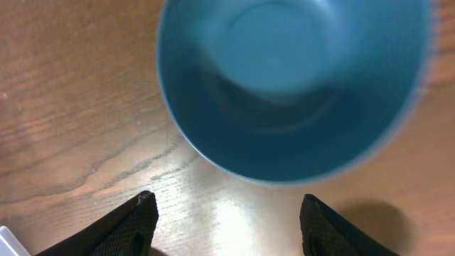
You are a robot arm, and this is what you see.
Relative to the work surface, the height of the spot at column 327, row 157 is 54 millimeters.
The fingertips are 128 millimeters off the work surface.
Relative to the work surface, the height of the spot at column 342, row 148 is 54 millimeters.
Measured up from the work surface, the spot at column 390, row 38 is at 43 millimeters.
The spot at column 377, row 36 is 34 millimeters above the work surface.
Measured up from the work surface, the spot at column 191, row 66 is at 19 millimeters.
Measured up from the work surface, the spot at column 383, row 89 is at 47 millimeters.
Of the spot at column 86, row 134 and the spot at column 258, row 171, the spot at column 258, row 171 is higher.
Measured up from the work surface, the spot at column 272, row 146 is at 25 millimeters.
